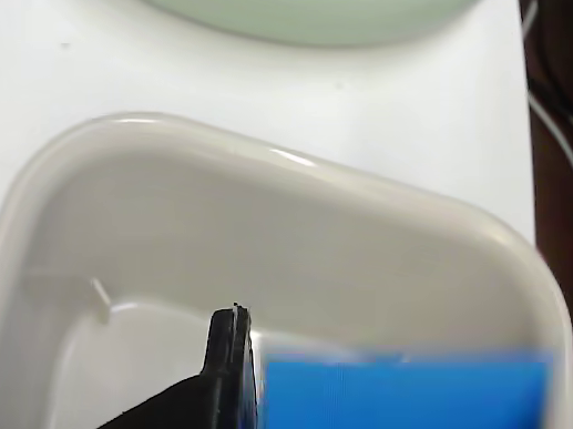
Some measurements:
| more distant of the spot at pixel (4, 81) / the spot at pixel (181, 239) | The spot at pixel (4, 81) |
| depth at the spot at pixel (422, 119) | 39.1 cm |
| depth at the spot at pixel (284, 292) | 29.4 cm |
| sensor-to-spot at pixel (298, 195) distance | 25.3 cm |
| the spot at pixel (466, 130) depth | 39.8 cm |
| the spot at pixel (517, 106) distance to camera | 42.1 cm |
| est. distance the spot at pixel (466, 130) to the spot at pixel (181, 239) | 18.9 cm |
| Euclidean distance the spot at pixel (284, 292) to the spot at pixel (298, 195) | 5.5 cm |
